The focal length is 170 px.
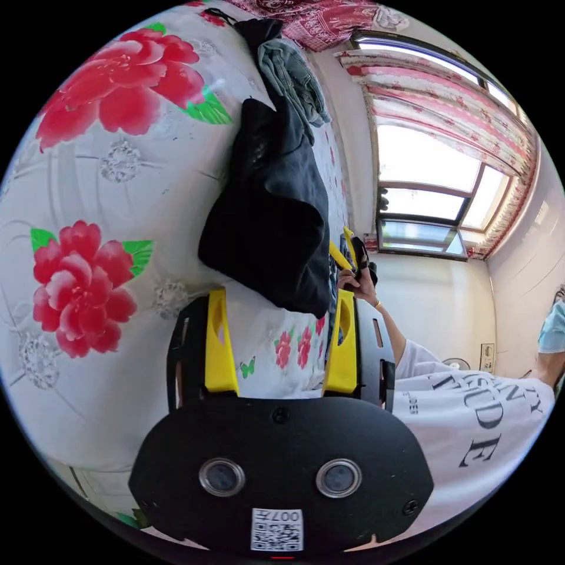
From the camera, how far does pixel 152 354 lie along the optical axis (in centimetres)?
10.0

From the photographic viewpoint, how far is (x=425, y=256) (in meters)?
2.000

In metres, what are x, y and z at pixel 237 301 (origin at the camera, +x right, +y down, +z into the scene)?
(-0.059, 0.017, 0.202)

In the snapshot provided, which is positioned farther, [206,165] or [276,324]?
[276,324]

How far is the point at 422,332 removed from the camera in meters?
1.794

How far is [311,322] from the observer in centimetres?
54.2

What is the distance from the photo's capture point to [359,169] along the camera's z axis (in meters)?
1.504

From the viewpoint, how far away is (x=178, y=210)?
117 mm

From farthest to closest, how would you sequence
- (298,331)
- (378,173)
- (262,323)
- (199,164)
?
(378,173)
(298,331)
(262,323)
(199,164)

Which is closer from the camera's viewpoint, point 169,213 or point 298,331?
point 169,213

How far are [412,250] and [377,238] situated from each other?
0.591 m

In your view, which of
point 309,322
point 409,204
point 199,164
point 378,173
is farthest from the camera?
point 409,204

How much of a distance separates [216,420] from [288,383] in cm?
39.5

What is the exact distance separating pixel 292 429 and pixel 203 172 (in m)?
0.202

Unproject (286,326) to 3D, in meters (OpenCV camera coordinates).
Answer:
(0.004, 0.083, 0.349)

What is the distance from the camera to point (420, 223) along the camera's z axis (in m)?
2.049

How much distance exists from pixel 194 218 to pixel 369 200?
237.1 cm

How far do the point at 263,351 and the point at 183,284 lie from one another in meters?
0.181

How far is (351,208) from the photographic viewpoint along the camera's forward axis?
205.3cm

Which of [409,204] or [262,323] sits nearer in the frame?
[262,323]

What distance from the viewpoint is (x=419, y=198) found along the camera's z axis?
1.754m

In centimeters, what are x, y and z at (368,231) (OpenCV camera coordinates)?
(132.7, -87.5, 231.9)

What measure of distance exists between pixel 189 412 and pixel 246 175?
0.612 ft
